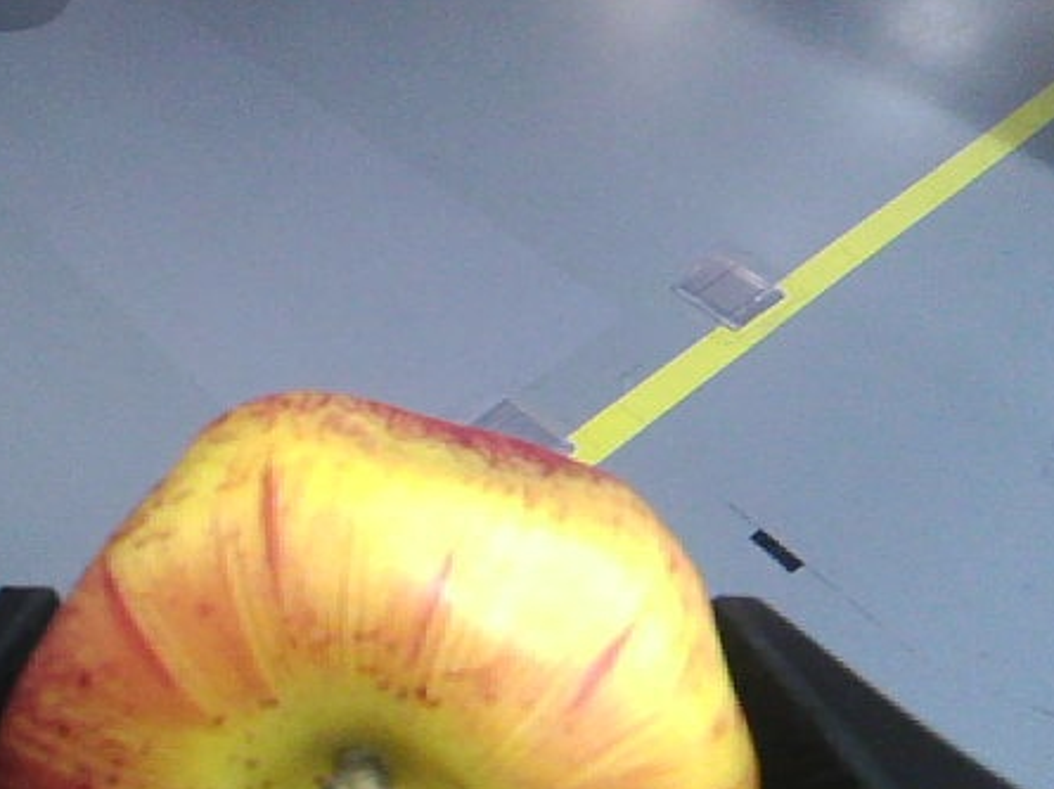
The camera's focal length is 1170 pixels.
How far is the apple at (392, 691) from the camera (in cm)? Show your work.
Actual size: about 6.4 cm
Endpoints: (13, 691), (733, 691)
Apparent size = 733 - 13 = 720 px
Depth = focal length * actual size / apparent size = 1170 * 6.4 / 720 = 10.4 cm
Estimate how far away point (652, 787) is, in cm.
9.8
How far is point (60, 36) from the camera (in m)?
2.150
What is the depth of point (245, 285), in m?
1.708
